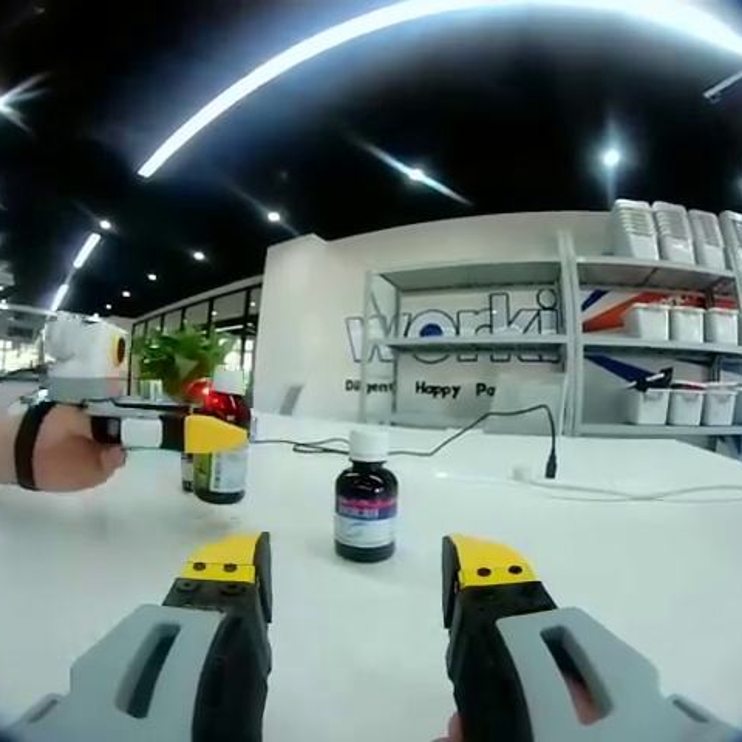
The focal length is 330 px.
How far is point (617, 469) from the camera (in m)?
0.445
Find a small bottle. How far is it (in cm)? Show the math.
Pixel: (365, 490)
Endpoints: (335, 495), (395, 497)
Span in the image = sqrt((395 - 335)^2 + (497 - 495)^2) = 60 px
Actual span: about 4.3 cm
Distance = focal length * actual span / span in the image = 330 * 4.3 / 60 = 23.6 cm
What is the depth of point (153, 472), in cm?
38.1
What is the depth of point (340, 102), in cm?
172.3
